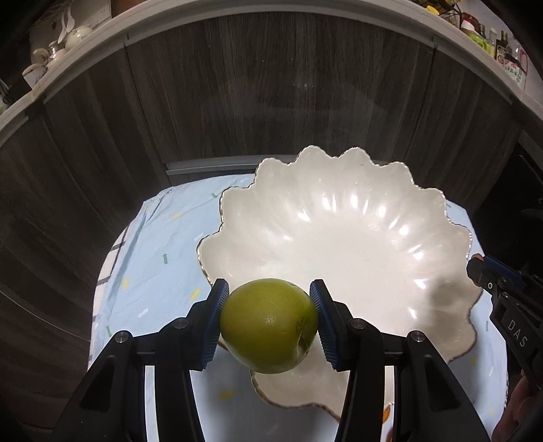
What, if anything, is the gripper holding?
A round green fruit
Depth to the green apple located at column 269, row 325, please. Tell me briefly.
It's 7.6 cm away.
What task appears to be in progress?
Placing or picking up fruit at a bowl
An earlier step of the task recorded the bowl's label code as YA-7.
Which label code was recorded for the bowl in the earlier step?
YA-7
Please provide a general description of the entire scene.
Two black gripper fingers hold a round green fruit over a large white bowl with a scalloped rim. The bowl rests on a pale blue patterned cloth in front of dark wood panelling. Part of another black device and a hand are visible at the right edge, and various items stand on a light-coloured surface above the panelling.
